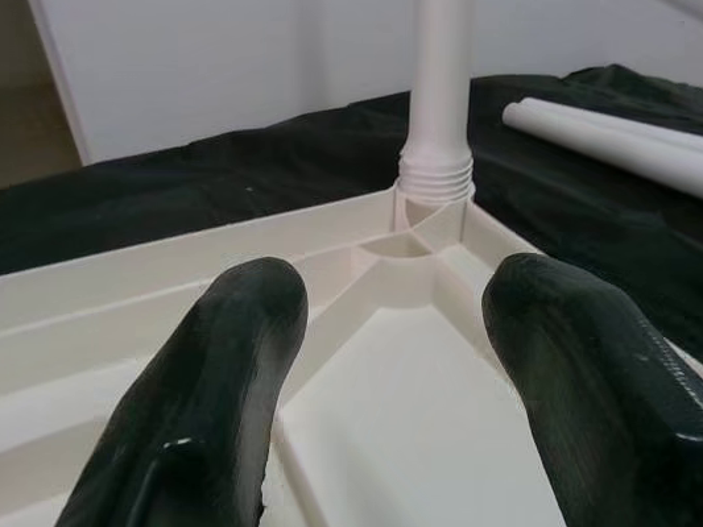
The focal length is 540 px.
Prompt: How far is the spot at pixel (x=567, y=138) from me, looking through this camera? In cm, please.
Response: around 48.2 centimeters

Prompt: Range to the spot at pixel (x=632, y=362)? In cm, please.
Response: around 6.3 centimeters

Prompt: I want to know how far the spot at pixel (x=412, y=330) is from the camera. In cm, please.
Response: around 29.3 centimeters

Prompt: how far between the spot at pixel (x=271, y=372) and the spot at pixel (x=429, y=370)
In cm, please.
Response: around 20.3 centimeters

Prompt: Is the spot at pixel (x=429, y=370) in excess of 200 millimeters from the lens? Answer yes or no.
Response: yes

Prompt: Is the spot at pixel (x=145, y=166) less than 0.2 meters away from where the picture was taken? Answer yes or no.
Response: no

